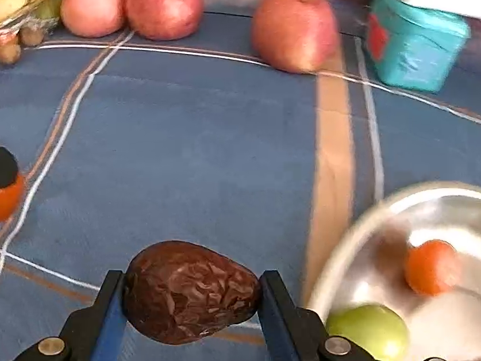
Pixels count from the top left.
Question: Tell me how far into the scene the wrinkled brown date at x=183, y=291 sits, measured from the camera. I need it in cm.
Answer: Roughly 10.5 cm from the viewpoint.

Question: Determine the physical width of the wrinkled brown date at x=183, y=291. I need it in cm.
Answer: That'd be about 4.4 cm.

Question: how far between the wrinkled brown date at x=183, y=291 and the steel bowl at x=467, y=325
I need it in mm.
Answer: roughly 198 mm

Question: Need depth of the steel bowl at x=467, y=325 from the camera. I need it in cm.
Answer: I'd say 16.2 cm.

